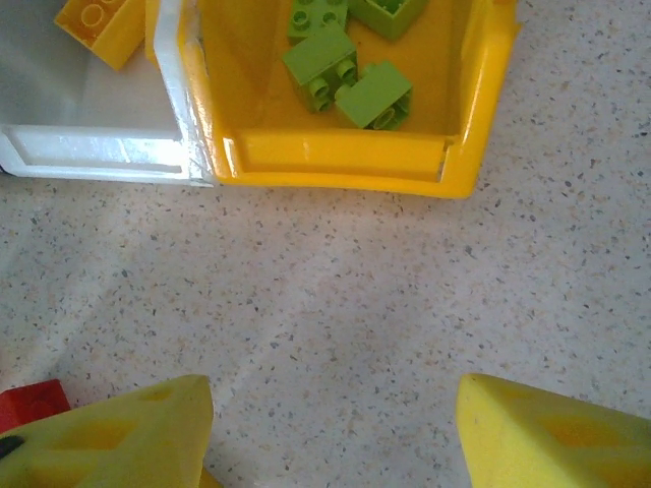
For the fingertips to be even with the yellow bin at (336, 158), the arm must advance 0.107m.
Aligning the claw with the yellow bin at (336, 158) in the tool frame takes 0.002m right and 0.030m up.
